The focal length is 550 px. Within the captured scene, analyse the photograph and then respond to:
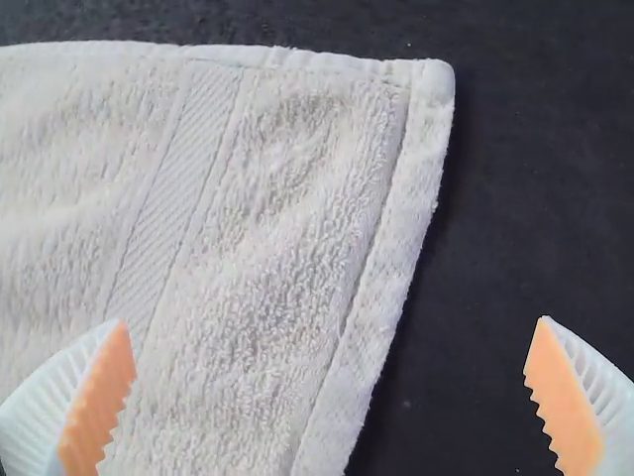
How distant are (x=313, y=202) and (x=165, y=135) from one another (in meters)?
0.061

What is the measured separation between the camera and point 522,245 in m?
0.152

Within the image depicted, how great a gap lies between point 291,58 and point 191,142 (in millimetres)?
45

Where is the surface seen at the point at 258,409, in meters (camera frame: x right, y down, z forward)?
(-0.019, 0.046, 0.150)

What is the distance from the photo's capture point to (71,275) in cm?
17.2

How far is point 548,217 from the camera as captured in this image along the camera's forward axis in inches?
6.03

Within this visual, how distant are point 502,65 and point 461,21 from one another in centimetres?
2.4

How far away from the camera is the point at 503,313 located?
0.487 feet

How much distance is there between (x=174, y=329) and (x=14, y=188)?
0.099 m

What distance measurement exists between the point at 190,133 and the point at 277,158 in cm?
3.4

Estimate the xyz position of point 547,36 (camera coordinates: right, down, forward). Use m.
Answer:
(0.081, -0.078, 0.169)

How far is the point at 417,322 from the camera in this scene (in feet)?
0.500

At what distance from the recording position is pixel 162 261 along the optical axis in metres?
0.167

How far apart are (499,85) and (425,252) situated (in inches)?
2.50

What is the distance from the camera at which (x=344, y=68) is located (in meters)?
0.175

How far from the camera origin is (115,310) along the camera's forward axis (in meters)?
0.165

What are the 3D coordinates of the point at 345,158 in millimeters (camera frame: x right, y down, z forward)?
(6, -28, 165)

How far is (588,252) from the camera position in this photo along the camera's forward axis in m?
0.148
